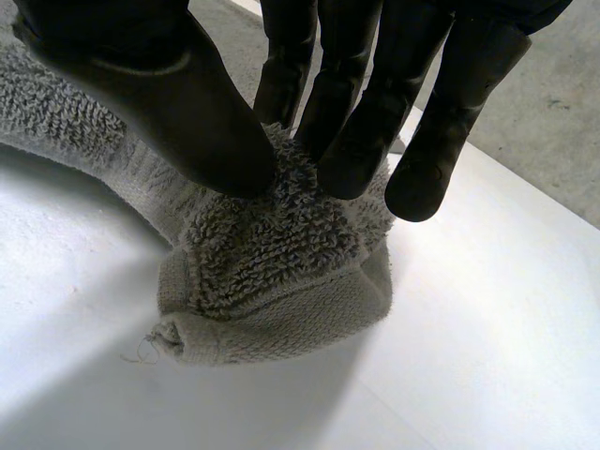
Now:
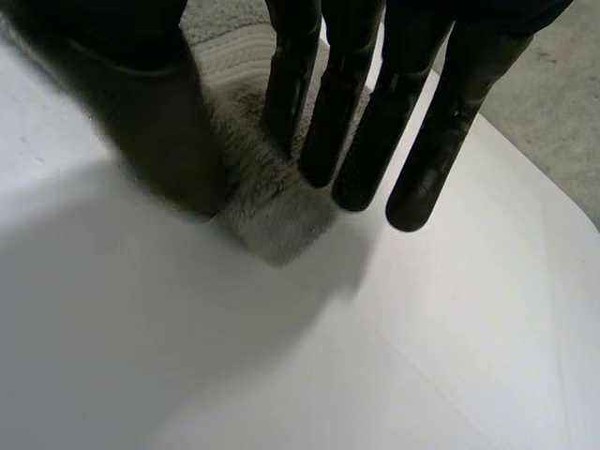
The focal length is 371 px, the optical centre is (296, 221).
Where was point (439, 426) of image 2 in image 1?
out of view
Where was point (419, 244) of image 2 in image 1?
[457, 329]
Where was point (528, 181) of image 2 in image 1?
[562, 229]
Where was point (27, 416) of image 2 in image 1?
out of view
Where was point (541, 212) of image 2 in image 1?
[583, 264]
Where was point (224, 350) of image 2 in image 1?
out of view
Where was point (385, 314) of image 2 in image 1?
[432, 421]
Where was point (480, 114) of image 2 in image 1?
[500, 164]
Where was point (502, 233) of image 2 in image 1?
[545, 299]
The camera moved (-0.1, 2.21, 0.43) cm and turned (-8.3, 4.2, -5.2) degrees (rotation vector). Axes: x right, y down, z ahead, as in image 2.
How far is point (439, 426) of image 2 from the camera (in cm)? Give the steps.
Match in image 1: out of view, so can't triangulate
Estimated depth ≈ 13.3 cm
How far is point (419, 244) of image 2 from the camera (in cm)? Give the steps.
Match in image 1: (457, 329)
Lens distortion: small
With the camera's turn undone = (457, 329) rotated by (8.3, -4.2, 5.2) degrees = (414, 283)
Disparity in y = 283 - 244 = 39 px
Pixels from centre = 283 - 221 = 62 px
Depth = (focal length · move down - pixels from centre · move ahead) / disparity = (371 · 2.21 - 62 · 0.43) / 39 = (819.91 - 26.66) / 39 = 793.25 / 39 = 20.3 cm
